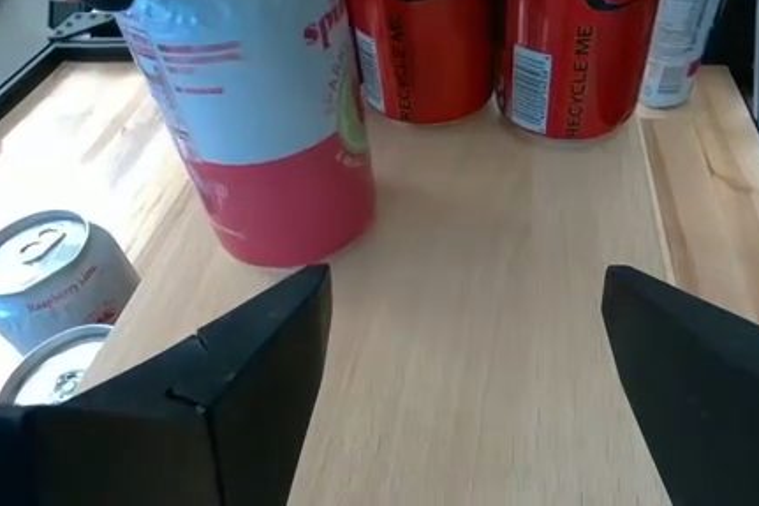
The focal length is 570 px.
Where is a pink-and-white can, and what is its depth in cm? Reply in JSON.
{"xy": [270, 101], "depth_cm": 16.9}
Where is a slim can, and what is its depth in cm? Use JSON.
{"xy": [685, 2], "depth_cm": 44.3}
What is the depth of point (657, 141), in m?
0.483
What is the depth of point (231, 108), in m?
0.167
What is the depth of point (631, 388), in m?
0.096
